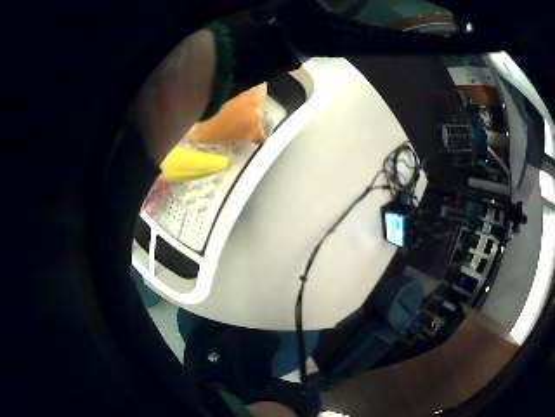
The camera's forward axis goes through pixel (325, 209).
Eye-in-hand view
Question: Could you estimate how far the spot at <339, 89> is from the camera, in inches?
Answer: 11.5 inches

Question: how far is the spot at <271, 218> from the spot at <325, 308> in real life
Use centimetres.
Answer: 36.2 centimetres

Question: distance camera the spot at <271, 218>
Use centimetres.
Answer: 28.6 centimetres

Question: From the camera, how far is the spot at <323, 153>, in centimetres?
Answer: 31.2 centimetres

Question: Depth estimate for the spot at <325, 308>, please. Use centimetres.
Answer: 41.3 centimetres

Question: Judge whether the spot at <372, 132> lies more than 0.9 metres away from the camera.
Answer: no

